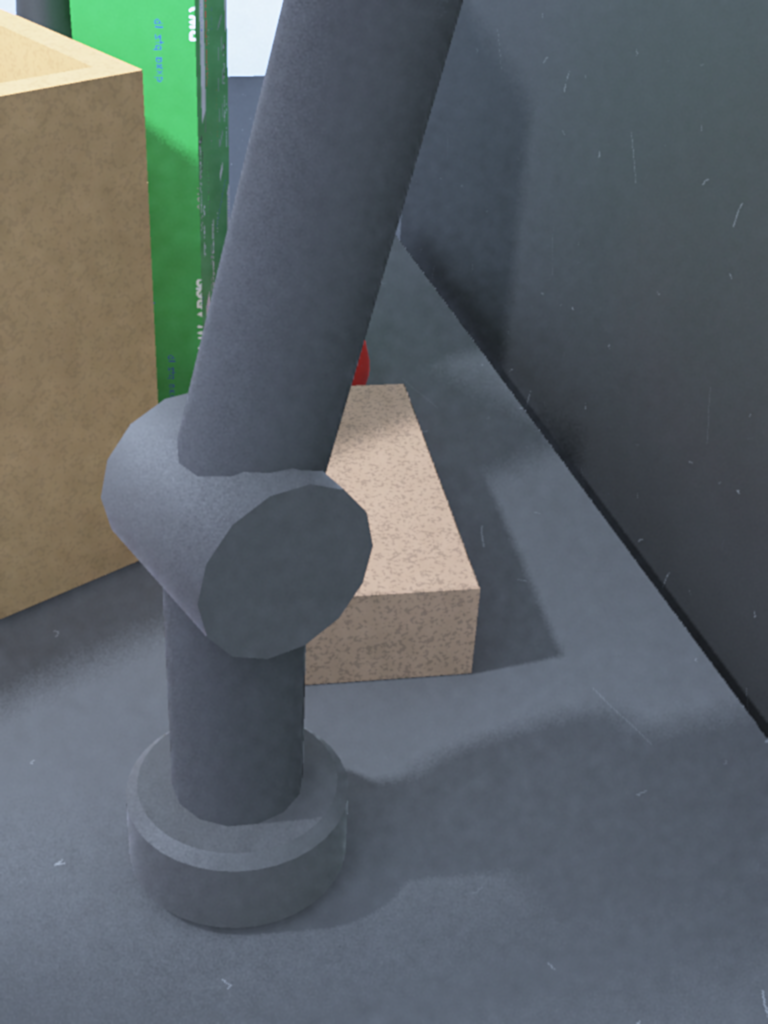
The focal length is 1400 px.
Point 18,271 lies at roughly 528 mm from the camera.
The depth of point 92,545 is 615 mm.
Point 499,822 has a depth from the camera of 516 mm.
The range from the camera to point 241,114 is 3352 mm.
The distance from point 13,422 to point 499,822 is 246 mm.
From the lens, point 13,422 is about 557 mm away.
